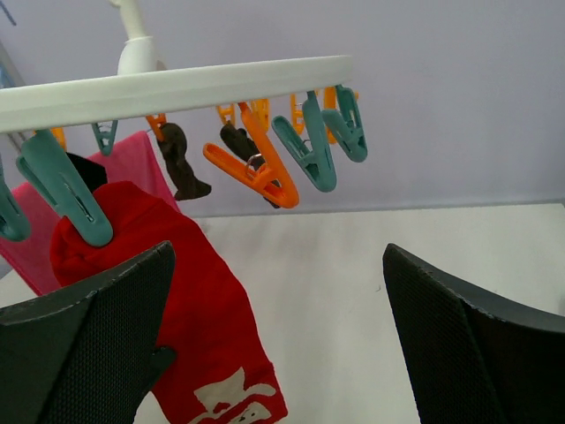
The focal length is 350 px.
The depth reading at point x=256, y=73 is 17.5 cm.
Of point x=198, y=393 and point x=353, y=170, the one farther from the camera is point x=353, y=170.
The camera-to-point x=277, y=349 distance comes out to 45.4 cm.
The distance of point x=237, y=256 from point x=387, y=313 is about 28.9 cm.
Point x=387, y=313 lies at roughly 46.3 cm from the camera.
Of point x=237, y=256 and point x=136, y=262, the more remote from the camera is point x=237, y=256.
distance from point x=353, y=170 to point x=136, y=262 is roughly 57.8 cm
